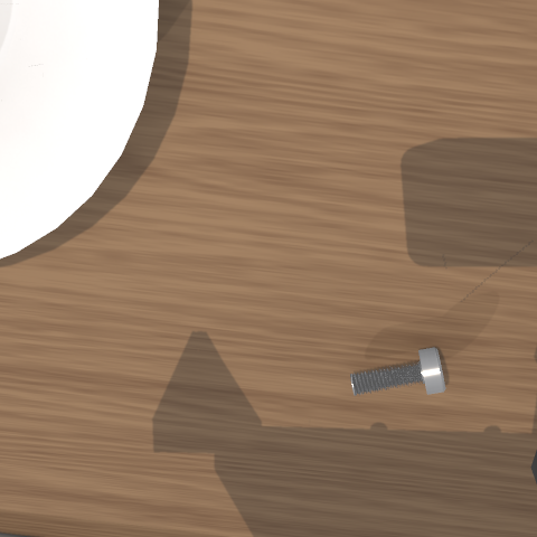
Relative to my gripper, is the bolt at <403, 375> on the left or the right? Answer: Right
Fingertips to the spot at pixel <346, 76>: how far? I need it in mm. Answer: 127 mm
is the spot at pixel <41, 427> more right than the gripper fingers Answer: No
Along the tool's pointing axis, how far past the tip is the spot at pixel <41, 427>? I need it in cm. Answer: 12.0 cm
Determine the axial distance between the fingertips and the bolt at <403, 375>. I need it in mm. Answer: 107 mm
